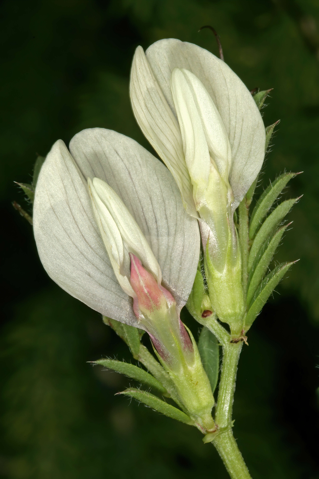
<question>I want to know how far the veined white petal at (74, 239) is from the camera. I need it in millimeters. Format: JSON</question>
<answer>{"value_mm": 56}</answer>
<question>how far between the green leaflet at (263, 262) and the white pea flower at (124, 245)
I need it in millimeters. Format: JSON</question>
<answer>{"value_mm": 12}</answer>
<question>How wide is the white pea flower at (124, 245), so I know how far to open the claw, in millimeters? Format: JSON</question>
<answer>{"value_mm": 12}</answer>
